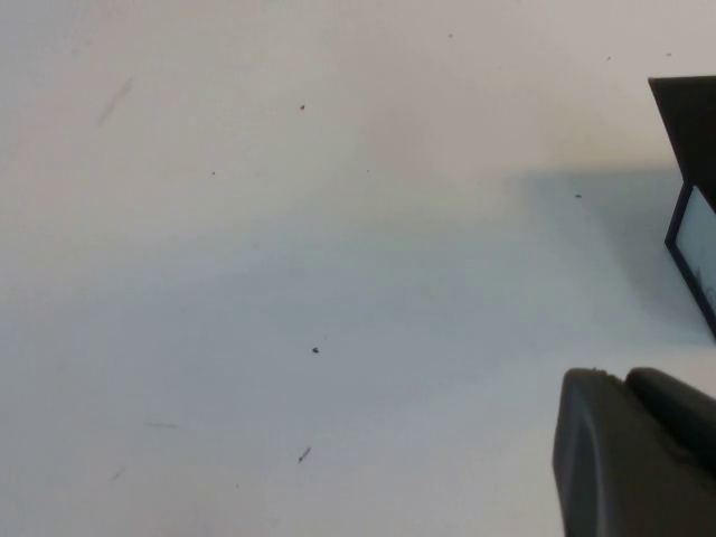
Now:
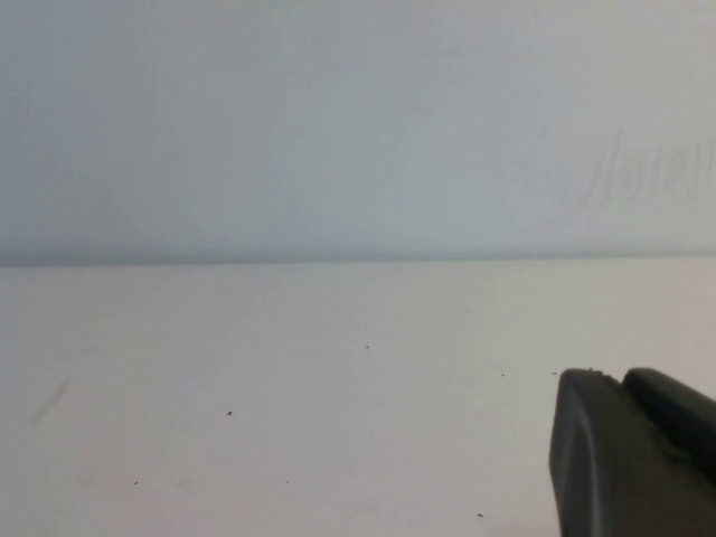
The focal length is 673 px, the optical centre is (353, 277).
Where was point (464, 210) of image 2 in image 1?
out of view
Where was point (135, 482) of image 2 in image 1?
[203, 168]
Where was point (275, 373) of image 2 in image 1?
[340, 59]
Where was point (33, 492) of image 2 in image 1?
[102, 178]
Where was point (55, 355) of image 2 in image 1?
[105, 49]
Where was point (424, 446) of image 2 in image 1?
[507, 126]
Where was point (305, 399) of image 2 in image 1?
[374, 84]
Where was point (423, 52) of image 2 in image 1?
out of view
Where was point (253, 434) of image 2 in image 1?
[320, 120]
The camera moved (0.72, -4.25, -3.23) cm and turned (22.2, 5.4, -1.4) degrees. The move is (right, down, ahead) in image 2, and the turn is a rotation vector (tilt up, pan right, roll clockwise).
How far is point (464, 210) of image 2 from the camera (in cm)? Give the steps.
Match in image 1: out of view, so can't triangulate
Depth by eye: about 77.2 cm
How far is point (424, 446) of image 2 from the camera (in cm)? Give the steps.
Match in image 1: (507, 126)
Lens distortion: small
Without the rotation = (507, 126) rotated by (-22.2, -5.4, 1.4) degrees = (440, 394)
Shift in y = 394 - 446 = -52 px
Pixels from centre = 394 - 277 = 117 px
Depth = (focal length * move down - pixels from centre * move ahead) / shift = (673 * (-4.25) - 117 * (-3.23)) / (-52) = (-2860.25 - (-377.91)) / (-52) = -2482.34 / (-52) = 47.7 cm
